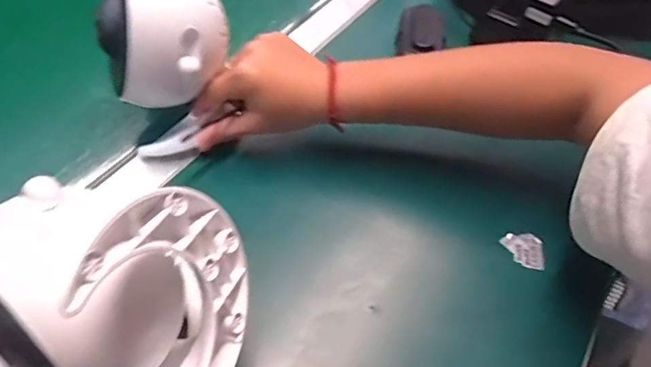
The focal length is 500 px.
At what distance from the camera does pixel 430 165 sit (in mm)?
467

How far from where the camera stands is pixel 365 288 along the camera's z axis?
372mm

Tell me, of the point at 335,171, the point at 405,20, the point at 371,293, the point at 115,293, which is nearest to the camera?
the point at 115,293

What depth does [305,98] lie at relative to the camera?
1.328ft

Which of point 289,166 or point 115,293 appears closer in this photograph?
point 115,293

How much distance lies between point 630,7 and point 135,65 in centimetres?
56.1

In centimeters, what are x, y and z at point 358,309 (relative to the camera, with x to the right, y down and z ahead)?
(2.4, 9.3, 35.8)

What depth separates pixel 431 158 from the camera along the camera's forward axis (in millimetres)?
470

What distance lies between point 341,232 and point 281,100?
14.4 cm

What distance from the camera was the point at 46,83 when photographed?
2.481ft

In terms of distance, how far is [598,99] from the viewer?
0.358 m

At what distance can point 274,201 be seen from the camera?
0.474 metres

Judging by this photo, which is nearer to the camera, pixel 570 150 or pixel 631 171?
pixel 631 171

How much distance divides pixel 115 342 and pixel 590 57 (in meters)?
0.363

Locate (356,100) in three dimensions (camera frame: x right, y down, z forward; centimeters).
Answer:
(2.5, -6.6, 40.8)

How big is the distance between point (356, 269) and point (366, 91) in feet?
0.464

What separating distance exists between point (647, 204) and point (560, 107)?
11.5cm

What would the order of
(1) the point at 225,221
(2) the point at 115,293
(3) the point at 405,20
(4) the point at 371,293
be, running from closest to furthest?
1. (2) the point at 115,293
2. (1) the point at 225,221
3. (4) the point at 371,293
4. (3) the point at 405,20

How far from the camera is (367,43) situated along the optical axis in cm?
74.9

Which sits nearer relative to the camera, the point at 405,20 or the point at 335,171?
the point at 335,171

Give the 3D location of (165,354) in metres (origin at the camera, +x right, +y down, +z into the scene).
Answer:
(-0.091, 0.097, 0.272)

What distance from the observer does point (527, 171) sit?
17.74 inches

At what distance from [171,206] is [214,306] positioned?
0.061 meters
